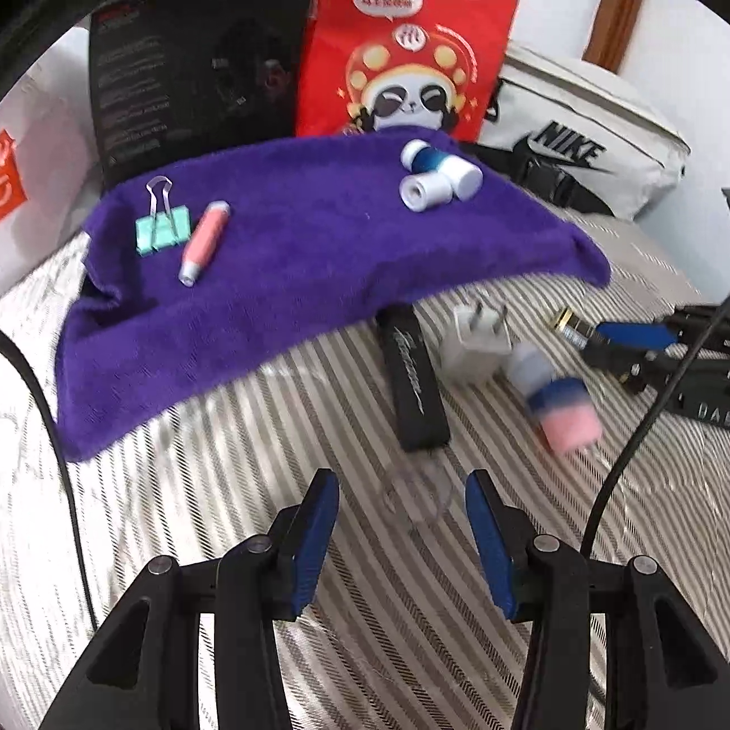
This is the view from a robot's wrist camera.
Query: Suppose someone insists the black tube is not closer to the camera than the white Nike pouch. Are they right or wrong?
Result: wrong
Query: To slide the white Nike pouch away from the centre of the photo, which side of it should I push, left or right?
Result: left
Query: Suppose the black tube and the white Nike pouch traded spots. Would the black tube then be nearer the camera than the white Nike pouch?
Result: no
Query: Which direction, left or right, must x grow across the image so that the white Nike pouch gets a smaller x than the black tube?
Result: left
